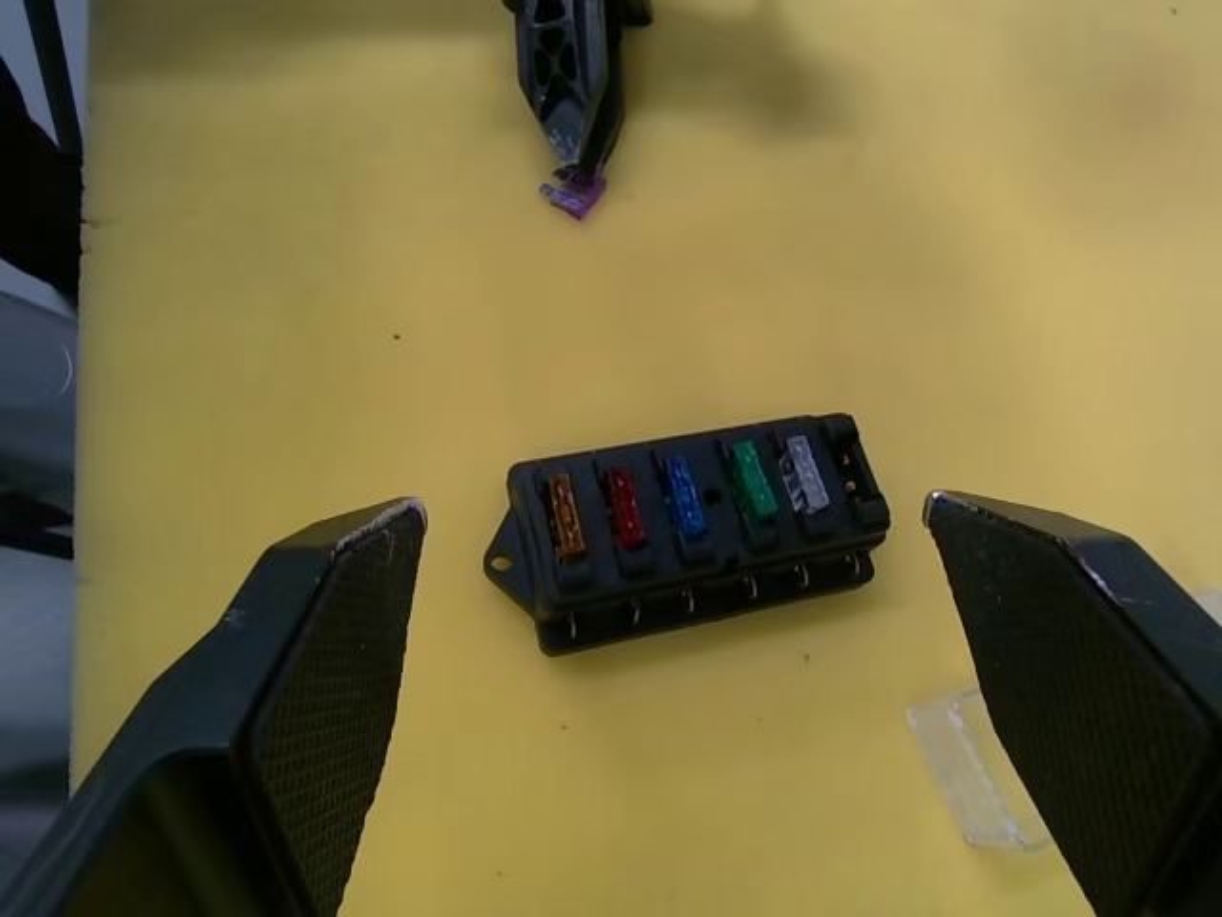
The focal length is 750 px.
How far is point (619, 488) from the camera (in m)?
0.175
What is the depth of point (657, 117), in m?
0.264
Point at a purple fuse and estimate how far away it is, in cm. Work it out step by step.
Position in the image: (575, 191)
Edges: (552, 177), (596, 201)
Size in the image = √((596 - 552)² + (201 - 177)²) = 50 px
Physical size ≈ 1.7 cm
Depth = focal length × physical size / size in the image = 750 × 1.7 / 50 = 25.5 cm
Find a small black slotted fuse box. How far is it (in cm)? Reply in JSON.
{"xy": [638, 539], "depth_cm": 16.8}
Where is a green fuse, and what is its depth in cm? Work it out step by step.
Position in the image: (753, 491)
Edges: (735, 446), (763, 519)
Size in the image = √((763 - 735)² + (519 - 446)²) = 78 px
Physical size ≈ 1.9 cm
Depth = focal length × physical size / size in the image = 750 × 1.9 / 78 = 18.3 cm
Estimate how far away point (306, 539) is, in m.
0.080
